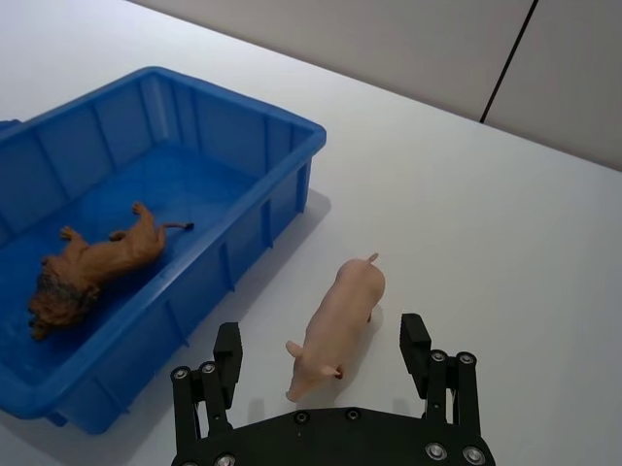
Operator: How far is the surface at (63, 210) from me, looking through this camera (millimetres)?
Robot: 296 millimetres
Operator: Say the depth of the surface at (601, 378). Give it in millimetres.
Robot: 244 millimetres
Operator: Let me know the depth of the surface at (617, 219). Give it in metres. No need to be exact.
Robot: 0.35 metres
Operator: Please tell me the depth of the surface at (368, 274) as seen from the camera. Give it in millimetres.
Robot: 224 millimetres
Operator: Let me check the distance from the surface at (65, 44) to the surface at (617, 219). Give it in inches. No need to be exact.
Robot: 27 inches
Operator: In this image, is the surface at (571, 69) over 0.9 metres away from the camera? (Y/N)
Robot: N
